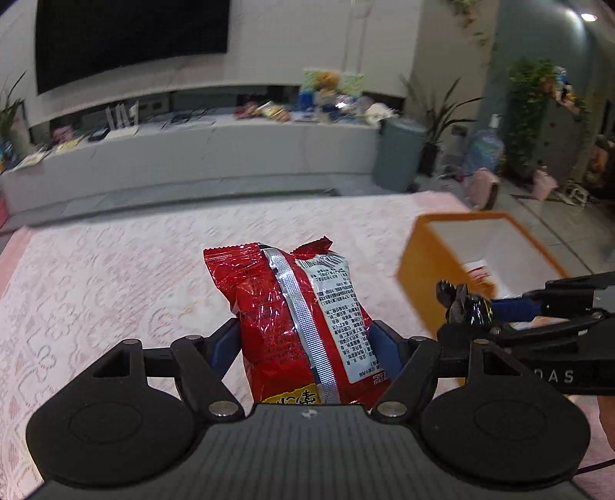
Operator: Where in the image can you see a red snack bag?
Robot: (295,311)
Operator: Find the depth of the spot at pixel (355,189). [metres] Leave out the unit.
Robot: 1.52
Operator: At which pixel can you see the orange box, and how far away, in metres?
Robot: (423,270), 0.35 m
